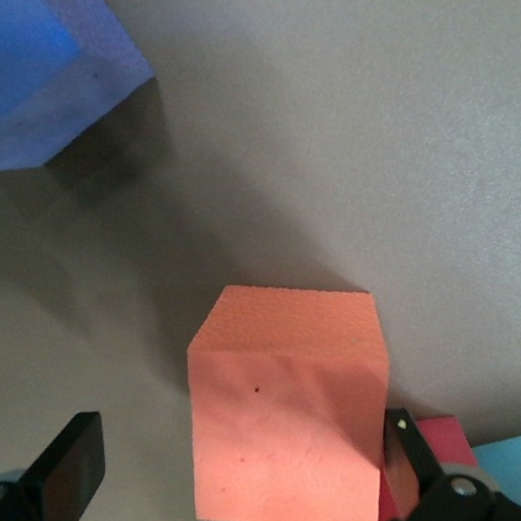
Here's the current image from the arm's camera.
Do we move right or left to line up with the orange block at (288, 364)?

Measured against the claw, the orange block at (288, 364) lies right.

